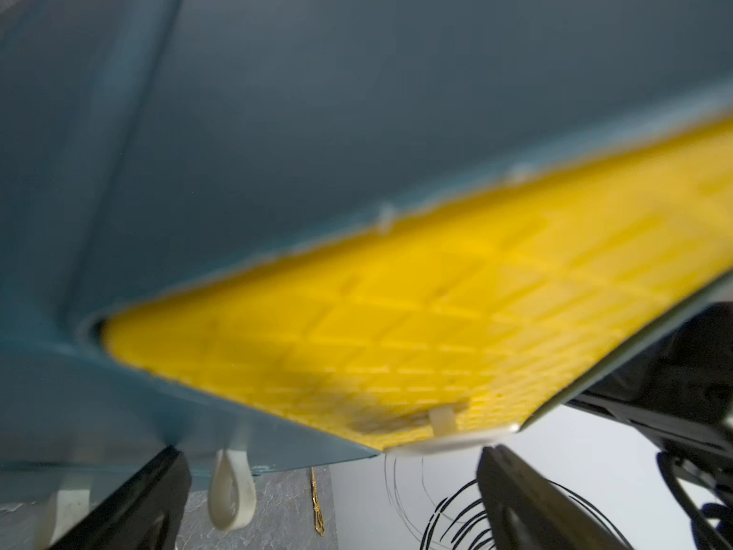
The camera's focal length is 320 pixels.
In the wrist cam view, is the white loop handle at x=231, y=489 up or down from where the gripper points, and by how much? down: 0.6 in
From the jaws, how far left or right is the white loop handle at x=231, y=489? left: 1.3 in
